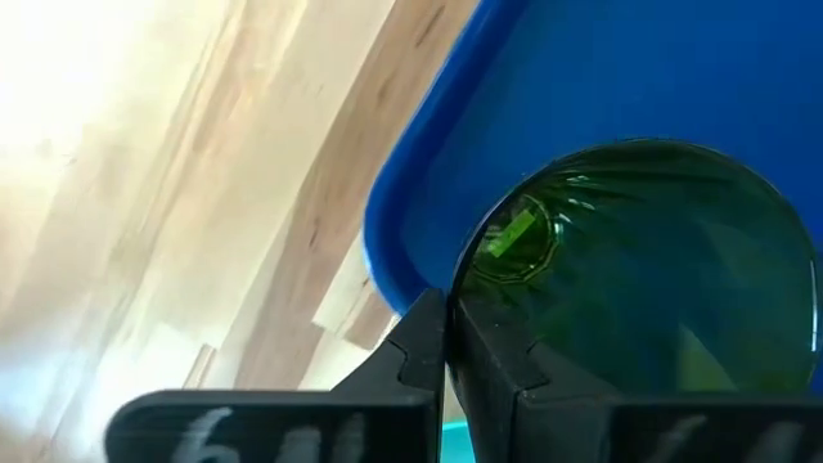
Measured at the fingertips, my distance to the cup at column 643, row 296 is 6.0 cm.
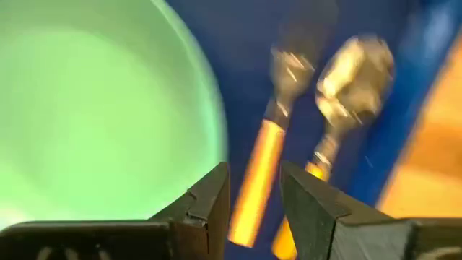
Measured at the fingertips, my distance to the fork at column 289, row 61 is 10.0 cm.
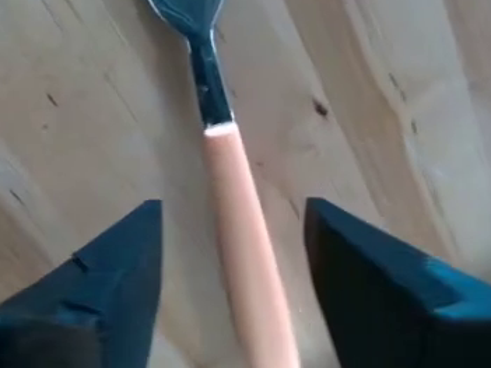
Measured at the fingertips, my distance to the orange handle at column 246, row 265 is 5.1 cm.
